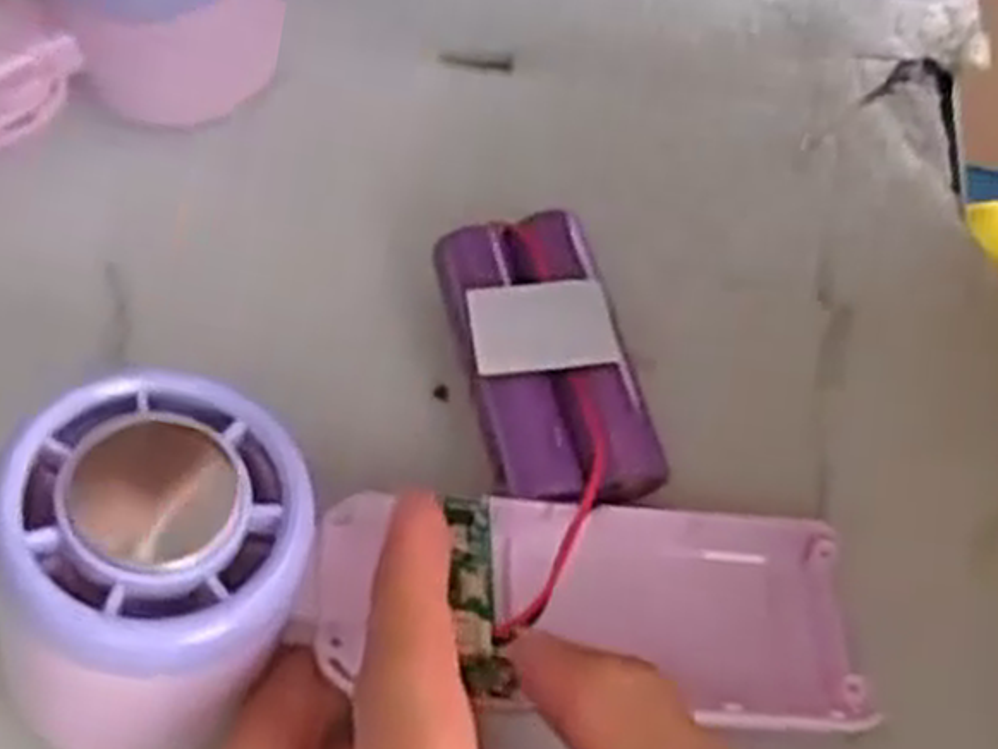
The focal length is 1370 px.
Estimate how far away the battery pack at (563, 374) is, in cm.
30.1
